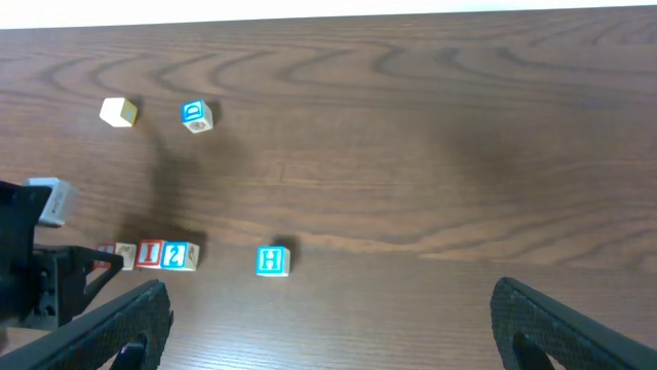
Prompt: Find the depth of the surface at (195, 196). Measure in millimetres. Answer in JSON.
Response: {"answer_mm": 431}

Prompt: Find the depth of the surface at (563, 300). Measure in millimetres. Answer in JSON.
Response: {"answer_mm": 341}

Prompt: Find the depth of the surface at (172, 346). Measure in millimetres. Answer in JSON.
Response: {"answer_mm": 374}

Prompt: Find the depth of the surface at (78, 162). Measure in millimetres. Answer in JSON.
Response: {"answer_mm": 470}

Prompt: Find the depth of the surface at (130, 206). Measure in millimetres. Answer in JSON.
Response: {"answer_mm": 438}

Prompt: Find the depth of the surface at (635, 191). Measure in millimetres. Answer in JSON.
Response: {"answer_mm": 367}

